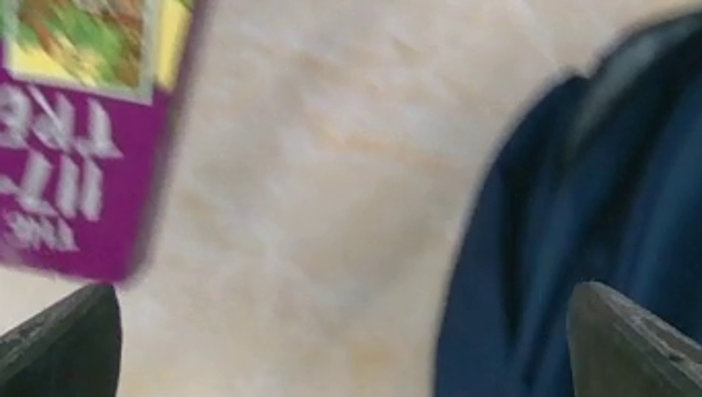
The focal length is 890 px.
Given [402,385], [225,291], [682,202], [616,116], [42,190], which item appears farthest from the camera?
[225,291]

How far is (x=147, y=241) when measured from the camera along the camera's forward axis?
10.40 inches

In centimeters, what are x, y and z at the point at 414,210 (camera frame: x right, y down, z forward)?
(2.9, 0.5, 40.3)

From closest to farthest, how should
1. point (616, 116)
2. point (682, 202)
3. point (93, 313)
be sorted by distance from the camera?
point (93, 313), point (682, 202), point (616, 116)

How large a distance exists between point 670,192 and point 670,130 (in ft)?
0.081

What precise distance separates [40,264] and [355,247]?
0.174 m

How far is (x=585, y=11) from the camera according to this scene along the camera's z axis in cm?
42.6

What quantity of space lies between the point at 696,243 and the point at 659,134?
0.045m

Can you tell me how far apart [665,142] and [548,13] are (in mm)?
158

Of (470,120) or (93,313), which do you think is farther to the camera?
(470,120)

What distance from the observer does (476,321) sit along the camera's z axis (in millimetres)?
306

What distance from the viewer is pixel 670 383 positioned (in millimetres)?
102

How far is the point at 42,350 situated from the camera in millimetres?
110

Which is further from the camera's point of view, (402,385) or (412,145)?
(412,145)

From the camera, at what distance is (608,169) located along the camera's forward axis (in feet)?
0.971

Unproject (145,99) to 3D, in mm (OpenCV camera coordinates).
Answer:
(-54, -26, 235)

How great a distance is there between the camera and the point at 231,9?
0.482 metres

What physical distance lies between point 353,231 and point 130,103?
0.607 feet

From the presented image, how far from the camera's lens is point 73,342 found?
0.122 meters

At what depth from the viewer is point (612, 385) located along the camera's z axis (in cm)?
12.4

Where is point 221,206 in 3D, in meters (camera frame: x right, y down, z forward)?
(-0.062, 0.004, 0.429)

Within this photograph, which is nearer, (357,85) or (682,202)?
(682,202)

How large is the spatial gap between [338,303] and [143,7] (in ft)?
0.654
